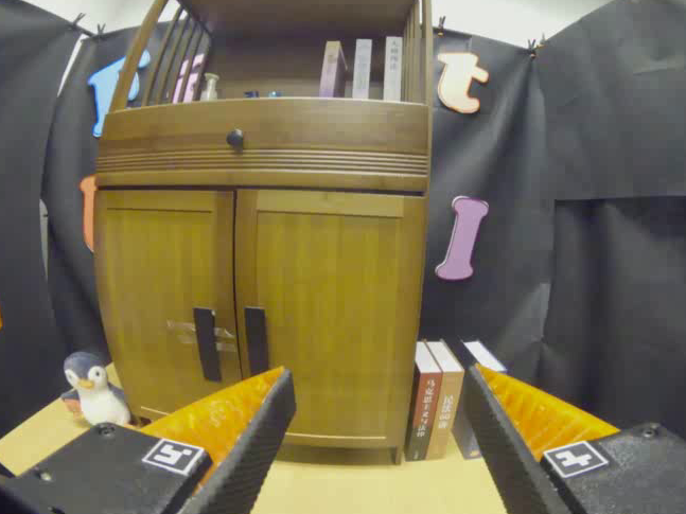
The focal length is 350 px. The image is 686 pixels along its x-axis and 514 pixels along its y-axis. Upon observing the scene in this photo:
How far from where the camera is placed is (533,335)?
3.143ft

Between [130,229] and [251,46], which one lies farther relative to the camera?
[251,46]

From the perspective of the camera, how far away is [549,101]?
0.921 metres

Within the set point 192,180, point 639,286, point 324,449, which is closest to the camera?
point 192,180

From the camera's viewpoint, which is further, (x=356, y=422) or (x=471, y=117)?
(x=471, y=117)

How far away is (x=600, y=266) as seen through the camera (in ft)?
2.613

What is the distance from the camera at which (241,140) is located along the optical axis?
13.77 inches

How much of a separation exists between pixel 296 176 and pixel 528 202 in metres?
0.843

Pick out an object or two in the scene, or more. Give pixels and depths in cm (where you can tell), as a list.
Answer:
- shoe cabinet [262,276]: 38.1 cm
- penguin toy [94,390]

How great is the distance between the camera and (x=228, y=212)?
0.370 m

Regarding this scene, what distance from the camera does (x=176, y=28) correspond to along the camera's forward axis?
55.2 cm

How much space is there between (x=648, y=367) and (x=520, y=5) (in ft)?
5.046

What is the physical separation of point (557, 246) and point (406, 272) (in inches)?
32.86

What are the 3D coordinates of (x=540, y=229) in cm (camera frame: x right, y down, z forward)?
(61.3, -9.3, 93.0)

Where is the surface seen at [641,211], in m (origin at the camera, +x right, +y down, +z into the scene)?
(0.794, -0.129, 0.642)

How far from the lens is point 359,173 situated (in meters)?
0.364

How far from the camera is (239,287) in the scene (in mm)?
385

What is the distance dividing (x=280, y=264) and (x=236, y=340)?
0.126 meters
